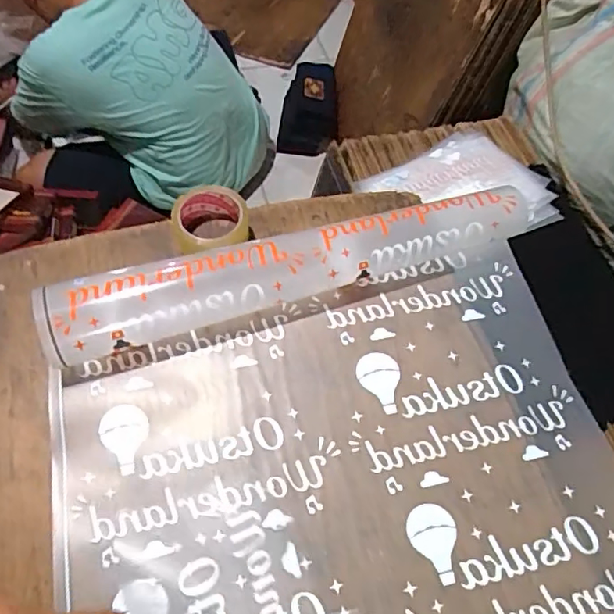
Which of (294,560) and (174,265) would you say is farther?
(174,265)

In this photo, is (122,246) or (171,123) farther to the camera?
(171,123)

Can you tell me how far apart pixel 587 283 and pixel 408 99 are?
2.543 ft

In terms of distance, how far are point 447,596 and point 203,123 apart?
1285 millimetres

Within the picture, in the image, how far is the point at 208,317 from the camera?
63.6cm

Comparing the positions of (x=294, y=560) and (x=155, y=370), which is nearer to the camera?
(x=294, y=560)

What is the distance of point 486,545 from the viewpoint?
0.569m

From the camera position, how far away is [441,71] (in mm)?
1367

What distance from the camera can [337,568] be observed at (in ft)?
1.805

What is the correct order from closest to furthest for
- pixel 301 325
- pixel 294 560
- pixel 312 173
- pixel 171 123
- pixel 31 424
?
pixel 294 560 < pixel 31 424 < pixel 301 325 < pixel 171 123 < pixel 312 173

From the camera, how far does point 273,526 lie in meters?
0.564

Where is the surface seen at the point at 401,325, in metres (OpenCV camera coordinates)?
(0.117, 0.023, 0.695)

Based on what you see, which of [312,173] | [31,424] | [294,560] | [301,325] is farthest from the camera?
[312,173]

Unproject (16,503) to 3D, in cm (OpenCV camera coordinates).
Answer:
(-29.3, 19.8, 56.4)

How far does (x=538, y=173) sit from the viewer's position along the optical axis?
108.2cm

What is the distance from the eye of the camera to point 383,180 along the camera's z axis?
1029mm

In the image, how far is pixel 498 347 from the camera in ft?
2.260

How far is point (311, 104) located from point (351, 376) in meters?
1.449

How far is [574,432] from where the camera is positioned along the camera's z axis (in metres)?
0.644

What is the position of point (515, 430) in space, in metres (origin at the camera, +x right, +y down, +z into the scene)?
(0.237, 0.140, 0.634)

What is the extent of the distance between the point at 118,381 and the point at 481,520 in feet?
1.390

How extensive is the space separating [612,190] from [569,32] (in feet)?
1.184

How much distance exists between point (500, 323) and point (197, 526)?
1.425 ft
